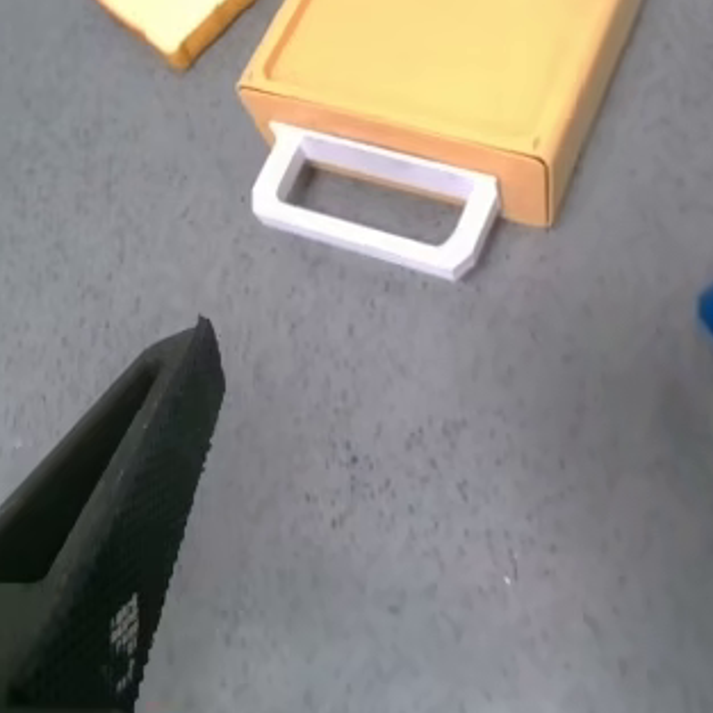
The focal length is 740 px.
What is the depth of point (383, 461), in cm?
43.2
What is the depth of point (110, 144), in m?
0.542
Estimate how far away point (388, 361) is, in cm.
45.2
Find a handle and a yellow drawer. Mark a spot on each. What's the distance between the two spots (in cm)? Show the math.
Handle: at (304, 146), depth ≈ 46.1 cm
Yellow drawer: at (445, 67), depth ≈ 42.2 cm
Offset across the image ≈ 9.3 cm
Depth offset = 46.1 − 42.2 = 3.9 cm
Straight-line distance = √(offset across the image² + depth offset²) = √(9.3² + 3.9²) = 10.1 cm
